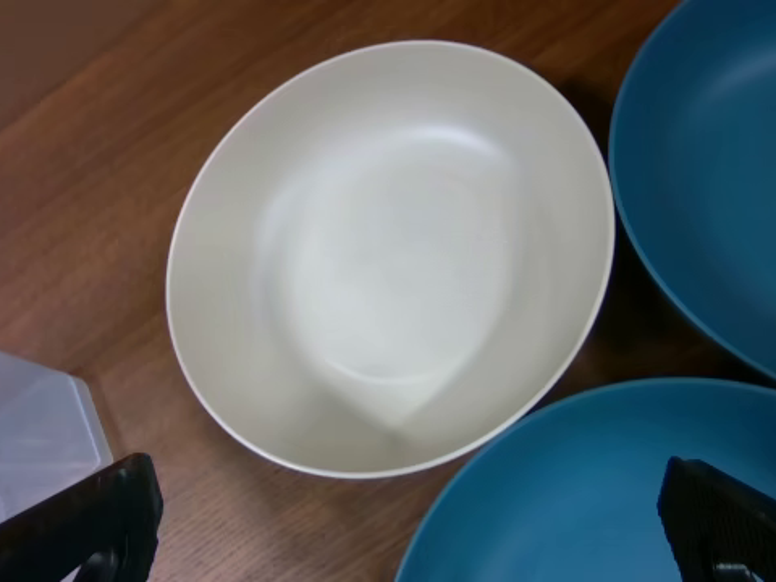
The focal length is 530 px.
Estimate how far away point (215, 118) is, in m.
0.344
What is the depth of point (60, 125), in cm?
38.4
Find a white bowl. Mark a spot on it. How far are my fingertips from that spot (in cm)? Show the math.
Where the fingertips would meet: pixel (422, 481), depth ≈ 9.5 cm
White bowl: pixel (393, 236), depth ≈ 27.7 cm
Ahead = object depth − fingertip depth = 27.7 − 9.5 = 18.2 cm
Right of the fingertips ≈ -1.6 cm
Down from the fingertips ≈ -6.2 cm
Total distance = √(ahead² + right² + down²) = √(18.2² + (-1.6)² + (-6.2)²) = 19.3 cm
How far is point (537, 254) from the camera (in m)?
0.248
